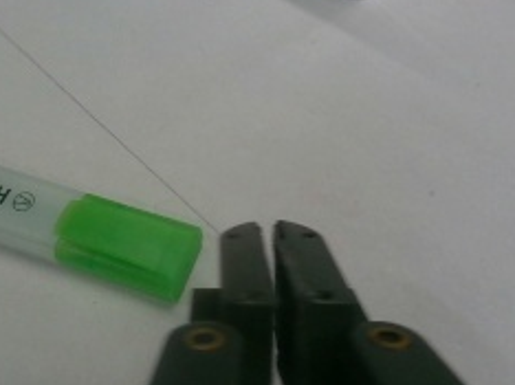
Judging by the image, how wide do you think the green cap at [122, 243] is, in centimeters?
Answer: 2.3 centimeters
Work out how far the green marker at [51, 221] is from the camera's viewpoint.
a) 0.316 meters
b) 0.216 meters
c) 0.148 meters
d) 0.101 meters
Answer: c
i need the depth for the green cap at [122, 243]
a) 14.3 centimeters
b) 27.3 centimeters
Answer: a
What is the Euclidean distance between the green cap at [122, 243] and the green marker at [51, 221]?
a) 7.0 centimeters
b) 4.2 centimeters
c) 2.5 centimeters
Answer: c
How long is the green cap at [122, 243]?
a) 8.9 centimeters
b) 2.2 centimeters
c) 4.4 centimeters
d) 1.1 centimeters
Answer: c
